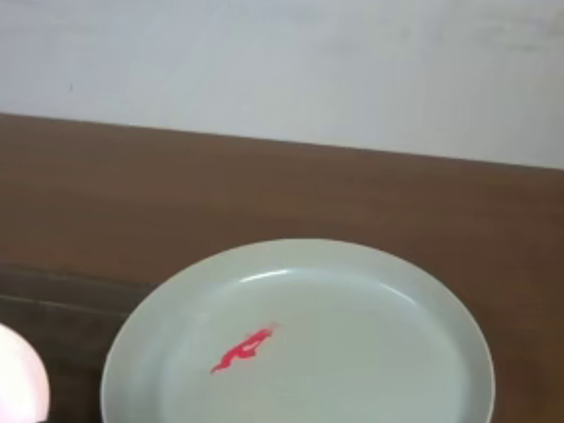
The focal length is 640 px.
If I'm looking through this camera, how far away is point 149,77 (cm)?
Somewhere near 64.5 cm.

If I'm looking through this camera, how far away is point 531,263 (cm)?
Somewhere near 44.4 cm.

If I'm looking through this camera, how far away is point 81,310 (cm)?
Somewhere near 40.4 cm.

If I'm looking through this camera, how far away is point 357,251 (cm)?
Somewhere near 38.3 cm.

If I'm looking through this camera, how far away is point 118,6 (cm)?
Somewhere near 61.9 cm.

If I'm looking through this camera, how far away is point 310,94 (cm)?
Somewhere near 61.9 cm.

